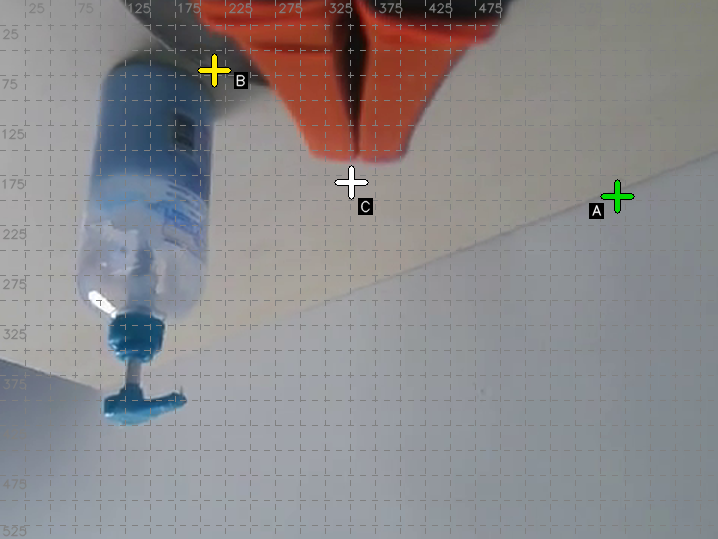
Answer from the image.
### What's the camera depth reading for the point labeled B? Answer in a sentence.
In camera coordinates, the point labeled B has a depth of 0.546 m.

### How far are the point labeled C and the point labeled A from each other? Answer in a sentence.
A string stretched from the point labeled C to the point labeled A would measure 0.257 m.

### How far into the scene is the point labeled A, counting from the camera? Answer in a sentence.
The camera is separated from the point labeled A by 0.717 m.

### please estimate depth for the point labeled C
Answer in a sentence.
The distance between the lens and the point labeled C is 0.689 m.

